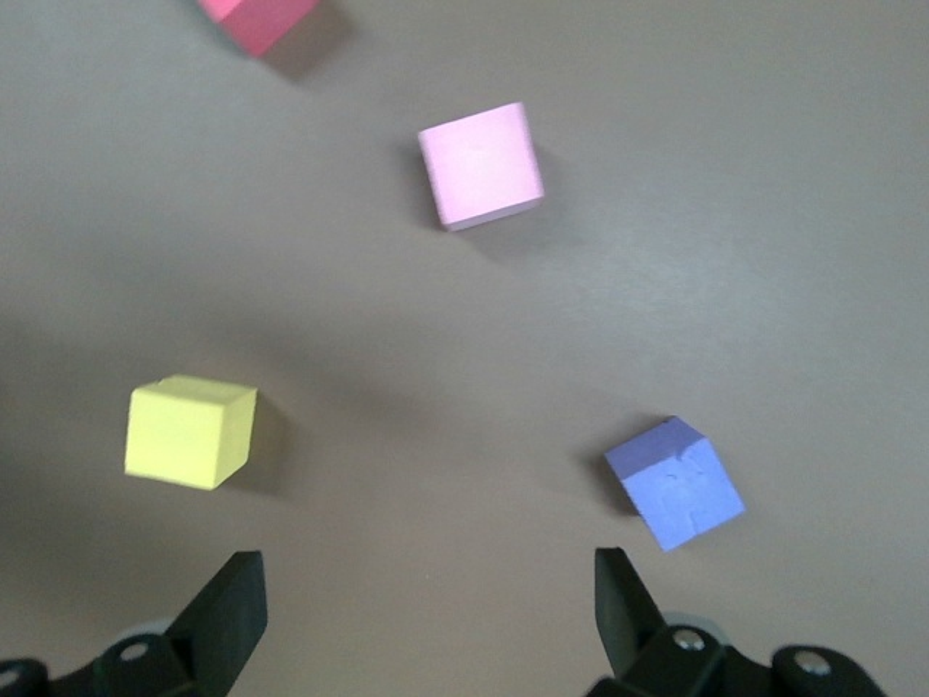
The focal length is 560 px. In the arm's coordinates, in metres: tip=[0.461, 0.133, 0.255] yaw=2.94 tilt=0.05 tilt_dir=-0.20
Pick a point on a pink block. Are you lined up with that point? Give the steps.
Pink block: pixel (482, 166)
Where the gripper would land: (467, 389)
Offset right in the picture ≈ 0.014 m
Offset up in the picture ≈ 0.151 m
Picture right, in the arm's axes = (cos(yaw), sin(yaw)) = (cos(2.94), sin(2.94)) = (-0.980, 0.200)
Picture up, in the arm's axes = (-sin(yaw), cos(yaw)) = (-0.200, -0.980)
Move = offset right · picture right + offset up · picture up = 0.014 · (-0.980, 0.200) + 0.151 · (-0.200, -0.980) = (-0.044, -0.145) m
Goal = tip + move = (0.461, 0.133) + (-0.044, -0.145) = (0.417, -0.012) m
Length of the move = √((-0.044)² + (-0.145)²) = 0.152 m
Lined up (within 0.02 m)? 0.152 ≥ 0.02, so no
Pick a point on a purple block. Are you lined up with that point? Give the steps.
Purple block: pixel (669, 468)
Where the gripper would land: (467, 389)
Offset right in the picture ≈ 0.136 m
Offset up in the picture ≈ -0.044 m
Picture right, in the arm's axes = (cos(yaw), sin(yaw)) = (cos(2.94), sin(2.94)) = (-0.980, 0.200)
Picture up, in the arm's axes = (-sin(yaw), cos(yaw)) = (-0.200, -0.980)
Move = offset right · picture right + offset up · picture up = 0.136 · (-0.980, 0.200) + (-0.044) · (-0.200, -0.980) = (-0.124, 0.070) m
Goal = tip + move = (0.461, 0.133) + (-0.124, 0.070) = (0.337, 0.203) m
Length of the move = √((-0.124)² + 0.070²) = 0.142 m
Lined up (within 0.02 m)? 0.142 ≥ 0.02, so no
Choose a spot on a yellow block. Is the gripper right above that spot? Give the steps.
Yellow block: pixel (189, 436)
Where the gripper would land: (467, 389)
Offset right in the picture ≈ -0.181 m
Offset up in the picture ≈ -0.018 m
Picture right, in the arm's axes = (cos(yaw), sin(yaw)) = (cos(2.94), sin(2.94)) = (-0.980, 0.200)
Picture up, in the arm's axes = (-sin(yaw), cos(yaw)) = (-0.200, -0.980)
Move = offset right · picture right + offset up · picture up = -0.181 · (-0.980, 0.200) + (-0.018) · (-0.200, -0.980) = (0.181, -0.019) m
Goal = tip + move = (0.461, 0.133) + (0.181, -0.019) = (0.642, 0.114) m
Length of the move = √(0.181² + (-0.019)²) = 0.182 m
Lined up (within 0.02 m)? 0.182 ≥ 0.02, so no
